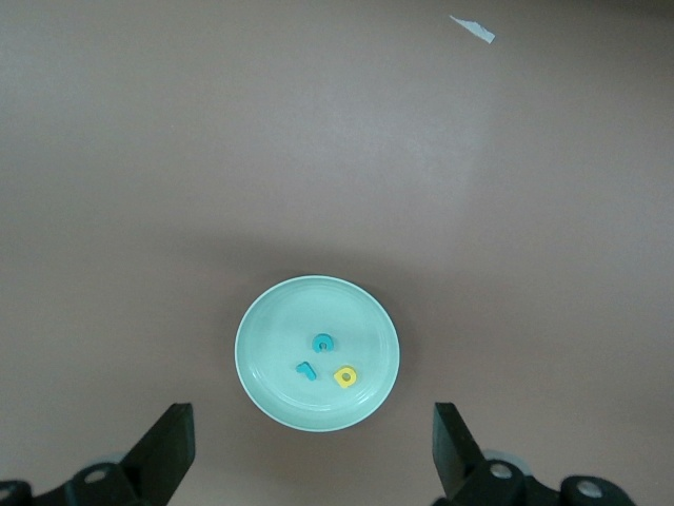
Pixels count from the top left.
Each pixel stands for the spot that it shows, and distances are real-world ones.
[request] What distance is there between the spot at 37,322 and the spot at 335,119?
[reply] about 456 millimetres
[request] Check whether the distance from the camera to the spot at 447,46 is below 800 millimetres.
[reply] yes
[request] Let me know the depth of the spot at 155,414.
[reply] about 536 millimetres
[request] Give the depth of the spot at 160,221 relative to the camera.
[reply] about 493 millimetres
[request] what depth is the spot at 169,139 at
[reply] about 477 millimetres
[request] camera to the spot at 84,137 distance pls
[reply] about 480 millimetres
